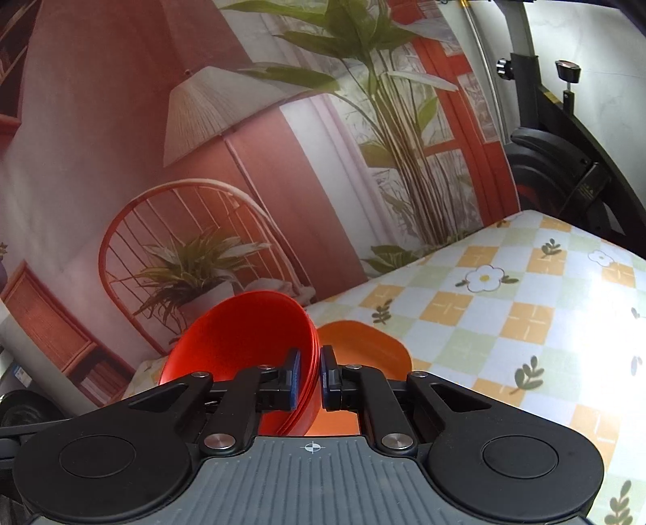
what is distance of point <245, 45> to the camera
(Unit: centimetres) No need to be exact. Around 39 cm.
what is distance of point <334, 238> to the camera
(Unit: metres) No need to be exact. Estimated at 0.60 m.
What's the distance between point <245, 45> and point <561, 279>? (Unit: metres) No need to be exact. Around 0.60 m.
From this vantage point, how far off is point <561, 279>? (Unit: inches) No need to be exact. It's roughly 11 in from the lens.
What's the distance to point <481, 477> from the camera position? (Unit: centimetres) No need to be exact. I'd estimate 4 cm.
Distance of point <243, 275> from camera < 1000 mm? Yes.
